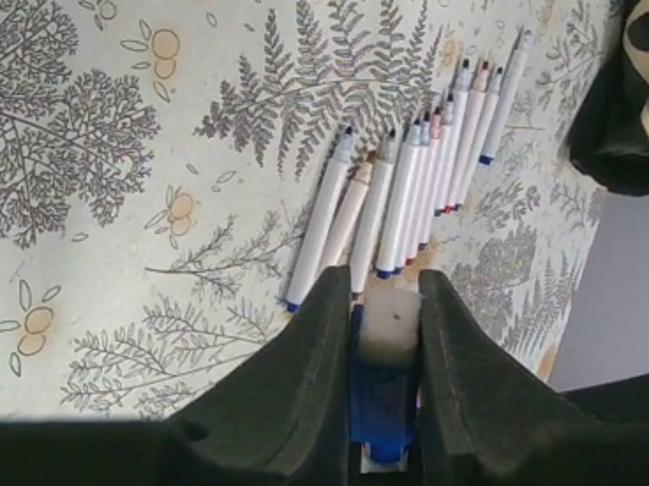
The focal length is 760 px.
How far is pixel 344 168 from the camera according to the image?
1.106 ft

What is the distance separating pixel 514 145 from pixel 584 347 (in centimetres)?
36.6

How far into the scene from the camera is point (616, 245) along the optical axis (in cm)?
74.2

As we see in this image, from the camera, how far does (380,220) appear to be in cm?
38.8

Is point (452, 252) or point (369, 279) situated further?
point (452, 252)

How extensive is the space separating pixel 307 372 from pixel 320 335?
0.044 feet

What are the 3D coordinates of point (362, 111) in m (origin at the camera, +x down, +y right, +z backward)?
(-0.060, 0.018, -0.345)

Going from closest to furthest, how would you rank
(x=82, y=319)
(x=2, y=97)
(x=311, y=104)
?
(x=2, y=97)
(x=82, y=319)
(x=311, y=104)

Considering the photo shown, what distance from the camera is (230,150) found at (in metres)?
0.289

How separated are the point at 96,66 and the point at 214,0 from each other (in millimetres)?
49

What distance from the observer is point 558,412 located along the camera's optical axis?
0.077 metres

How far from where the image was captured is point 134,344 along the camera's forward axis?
287 millimetres

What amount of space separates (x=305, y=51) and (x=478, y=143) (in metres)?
0.161

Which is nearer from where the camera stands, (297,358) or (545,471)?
(545,471)

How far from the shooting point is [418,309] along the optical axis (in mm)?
119

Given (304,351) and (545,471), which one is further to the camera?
(304,351)

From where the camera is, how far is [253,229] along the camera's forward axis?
315mm

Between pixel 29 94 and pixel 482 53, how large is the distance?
0.880ft

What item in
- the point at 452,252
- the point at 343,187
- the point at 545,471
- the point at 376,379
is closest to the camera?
the point at 545,471

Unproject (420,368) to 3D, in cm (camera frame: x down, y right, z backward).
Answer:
(1.8, 1.4, -11.3)

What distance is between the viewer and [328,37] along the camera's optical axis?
0.308 meters

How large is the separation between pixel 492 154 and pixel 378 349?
1.149 feet

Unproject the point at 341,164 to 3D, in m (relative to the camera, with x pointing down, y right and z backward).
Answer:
(-0.035, 0.008, -0.336)
